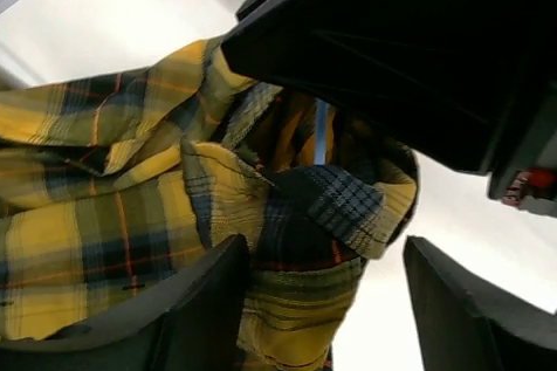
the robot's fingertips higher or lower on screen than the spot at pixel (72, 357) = higher
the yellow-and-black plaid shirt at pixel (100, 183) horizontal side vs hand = left
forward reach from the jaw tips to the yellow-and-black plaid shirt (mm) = 190
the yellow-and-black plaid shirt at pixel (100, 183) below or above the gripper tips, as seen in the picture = above
